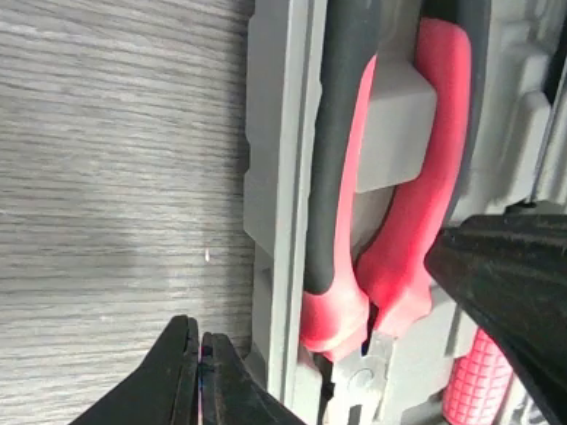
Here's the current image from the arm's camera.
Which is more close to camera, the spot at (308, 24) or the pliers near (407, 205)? the spot at (308, 24)
